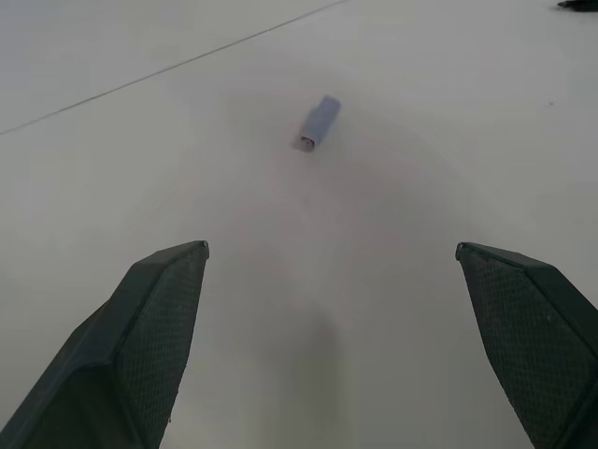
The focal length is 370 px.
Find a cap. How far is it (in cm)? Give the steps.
Position in the image: (320, 123)
Edges: (308, 115), (329, 129)
Size in pixels = sqrt((329 - 308)^2 + (129 - 115)^2) = 25 px
Actual size ≈ 1.4 cm
Distance from the camera = focal length * actual size / size in pixels = 370 * 1.4 / 25 = 20.7 cm
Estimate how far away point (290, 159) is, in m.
0.190
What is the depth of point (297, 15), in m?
0.256
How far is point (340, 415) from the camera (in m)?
0.127
